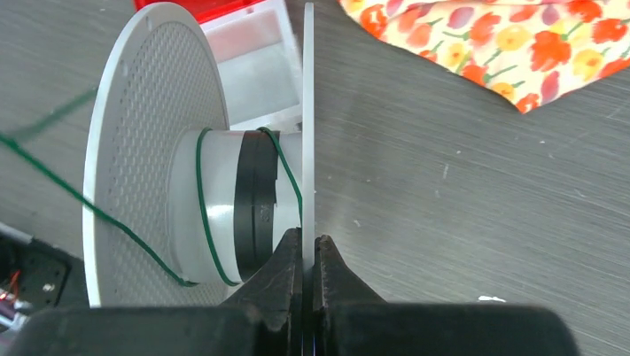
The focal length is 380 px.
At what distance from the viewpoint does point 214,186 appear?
165 millimetres

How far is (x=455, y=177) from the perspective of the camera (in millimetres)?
425

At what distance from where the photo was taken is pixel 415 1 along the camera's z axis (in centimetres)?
40.5

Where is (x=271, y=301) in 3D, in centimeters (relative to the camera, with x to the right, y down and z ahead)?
(-0.9, 2.6, 8.0)

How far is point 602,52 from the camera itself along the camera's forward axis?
1.235 feet

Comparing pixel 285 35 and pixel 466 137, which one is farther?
pixel 466 137

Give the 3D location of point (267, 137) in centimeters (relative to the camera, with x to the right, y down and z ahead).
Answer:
(-2.2, -1.8, 17.7)

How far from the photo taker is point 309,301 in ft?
0.321

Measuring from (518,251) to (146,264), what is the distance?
395 millimetres

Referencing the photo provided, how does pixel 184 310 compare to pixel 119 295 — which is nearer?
pixel 184 310

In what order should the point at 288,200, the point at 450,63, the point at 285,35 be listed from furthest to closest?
the point at 450,63
the point at 285,35
the point at 288,200

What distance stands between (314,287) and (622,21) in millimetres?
460

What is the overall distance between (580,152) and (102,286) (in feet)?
1.497

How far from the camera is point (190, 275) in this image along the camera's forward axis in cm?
17.3

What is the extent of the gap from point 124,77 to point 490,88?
1.222ft

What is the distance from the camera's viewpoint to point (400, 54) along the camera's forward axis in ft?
1.444

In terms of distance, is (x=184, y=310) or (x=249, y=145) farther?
(x=249, y=145)

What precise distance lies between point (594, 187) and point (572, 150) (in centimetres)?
4.4

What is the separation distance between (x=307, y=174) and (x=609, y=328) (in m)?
0.449

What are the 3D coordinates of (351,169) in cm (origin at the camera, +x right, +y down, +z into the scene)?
(4.2, -0.9, 44.5)

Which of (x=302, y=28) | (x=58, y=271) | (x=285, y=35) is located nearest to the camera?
(x=285, y=35)

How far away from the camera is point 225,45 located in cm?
43.7

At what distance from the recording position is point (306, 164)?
0.373 feet
